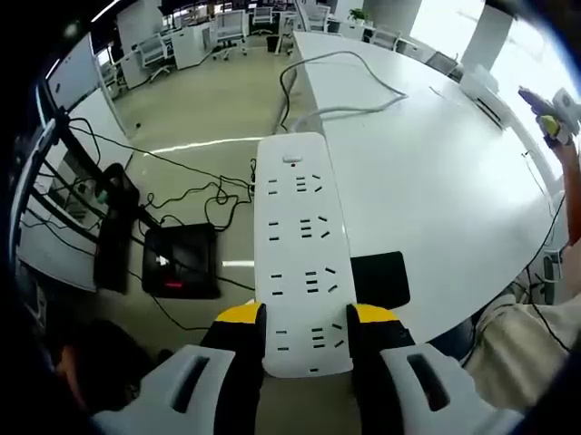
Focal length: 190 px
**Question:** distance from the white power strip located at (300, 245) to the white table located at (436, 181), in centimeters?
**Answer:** 21.4 cm.

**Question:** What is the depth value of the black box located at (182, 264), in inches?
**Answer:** 29.2 in.

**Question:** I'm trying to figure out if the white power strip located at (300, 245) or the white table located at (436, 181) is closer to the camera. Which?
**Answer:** The white power strip.

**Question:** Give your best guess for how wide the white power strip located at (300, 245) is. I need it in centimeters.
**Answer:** 7.1 cm.

